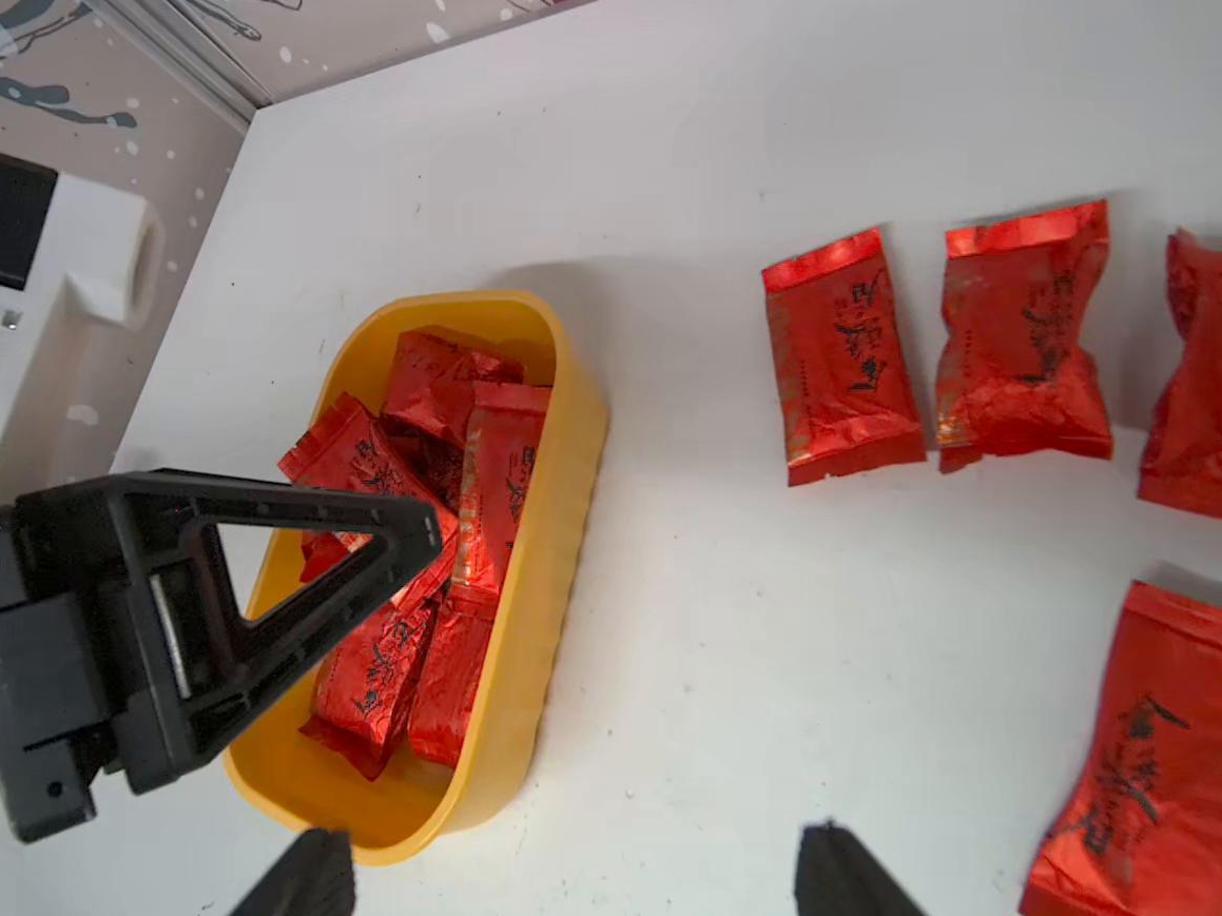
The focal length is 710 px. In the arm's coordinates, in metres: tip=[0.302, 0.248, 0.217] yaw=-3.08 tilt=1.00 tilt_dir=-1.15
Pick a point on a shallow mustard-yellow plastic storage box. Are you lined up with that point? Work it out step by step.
Shallow mustard-yellow plastic storage box: at (293, 777)
Where the gripper would land, going straight down: (845, 838)
Offset right in the picture ≈ -0.246 m
Offset up in the picture ≈ 0.021 m
Picture right, in the arm's axes = (cos(yaw), sin(yaw)) = (cos(-3.08), sin(-3.08)) = (-0.998, -0.062)
Picture up, in the arm's axes = (-sin(yaw), cos(yaw)) = (0.062, -0.998)
Move = offset right × picture right + offset up × picture up = -0.246 × (-0.998, -0.062) + 0.021 × (0.062, -0.998) = (0.247, -0.006) m
New position = tip + move = (0.302, 0.248) + (0.247, -0.006) = (0.549, 0.242) m
Length of the move = √(0.247² + (-0.006)²) = 0.247 m
Lined up (within 0.02 m)? 0.247 ≥ 0.02, so no
